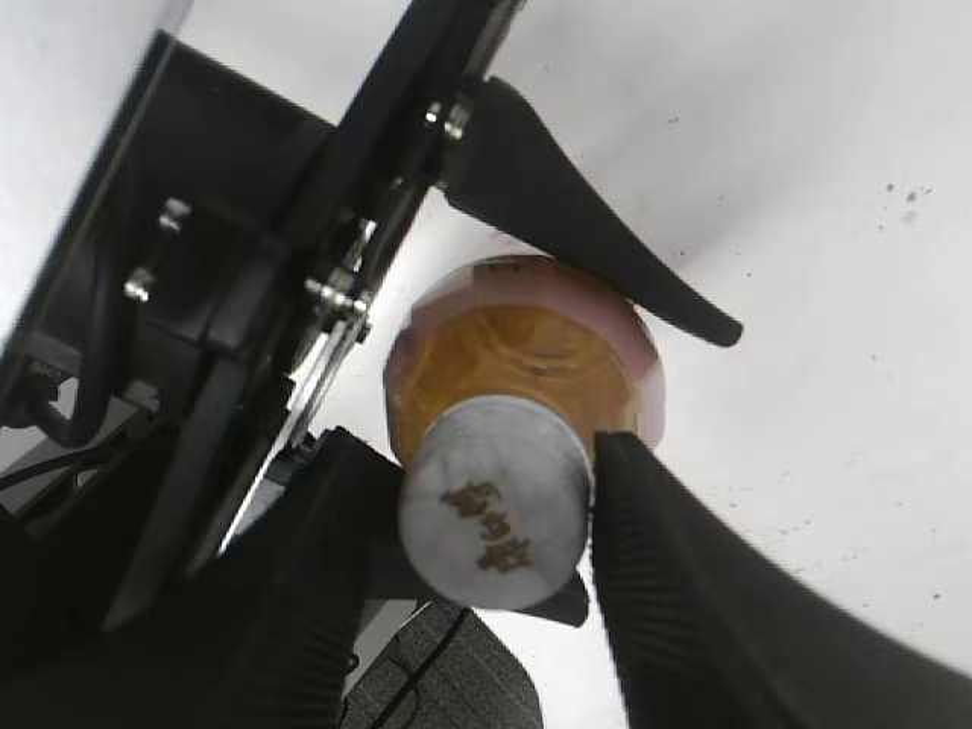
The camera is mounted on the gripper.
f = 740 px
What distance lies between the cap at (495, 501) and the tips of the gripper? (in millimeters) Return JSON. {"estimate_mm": 11}
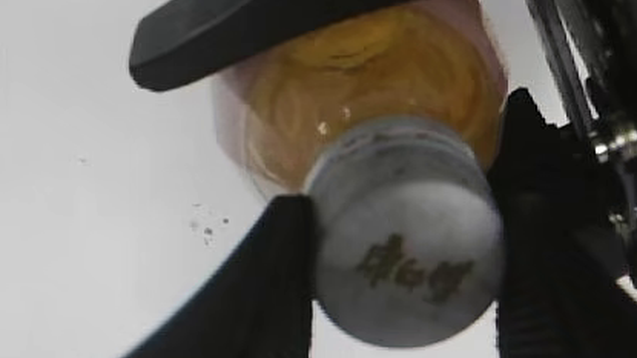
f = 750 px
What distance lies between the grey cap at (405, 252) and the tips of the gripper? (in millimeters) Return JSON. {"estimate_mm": 13}
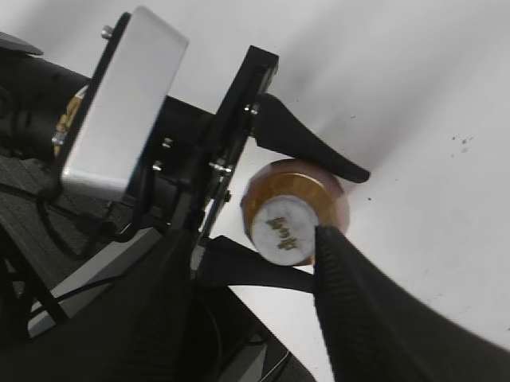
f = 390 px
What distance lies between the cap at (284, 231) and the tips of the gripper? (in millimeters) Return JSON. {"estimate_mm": 52}
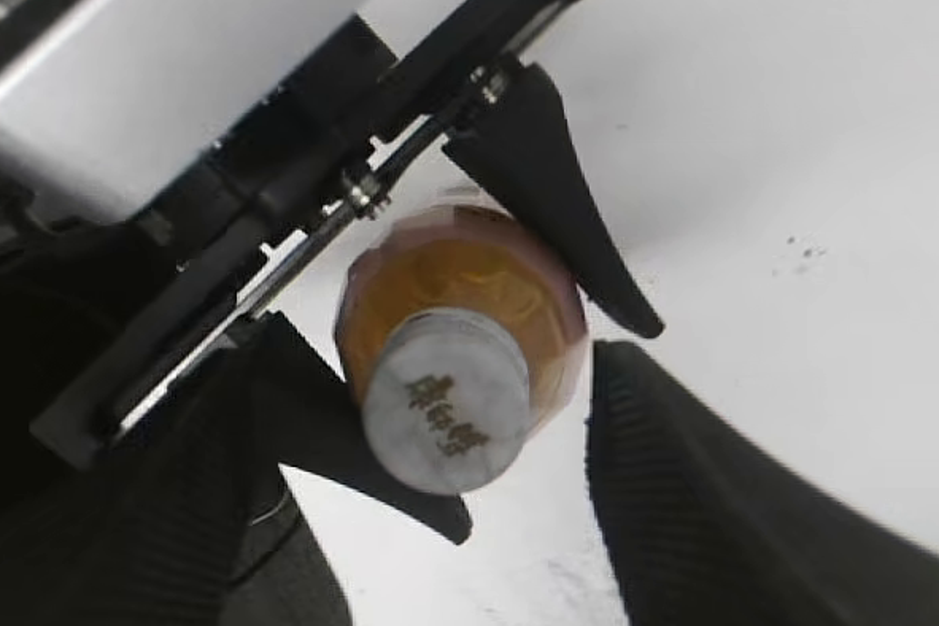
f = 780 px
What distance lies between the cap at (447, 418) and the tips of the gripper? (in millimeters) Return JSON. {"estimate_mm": 19}
